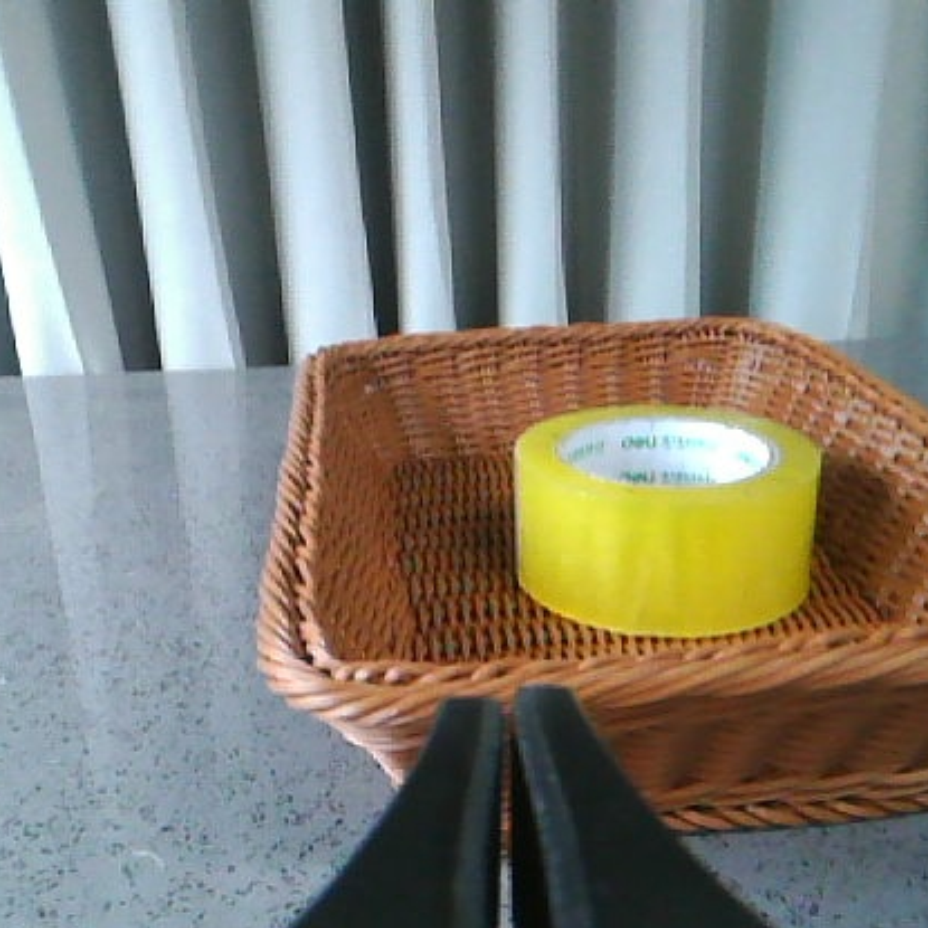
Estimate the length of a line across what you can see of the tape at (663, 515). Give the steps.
Actual size ≈ 10.4 cm
Edges: (517, 521), (812, 521)
Apparent size = 812 - 517 = 295 px
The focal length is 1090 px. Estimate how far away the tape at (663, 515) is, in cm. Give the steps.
Distance from the camera = focal length * actual size / apparent size = 1090 * 10.4 / 295 = 38.4 cm
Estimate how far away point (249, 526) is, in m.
0.50
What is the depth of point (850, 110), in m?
0.72
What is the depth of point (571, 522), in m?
0.37
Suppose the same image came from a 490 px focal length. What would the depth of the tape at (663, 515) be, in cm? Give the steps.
Distance from the camera = focal length * actual size / apparent size = 490 * 10.4 / 295 = 17.3 cm
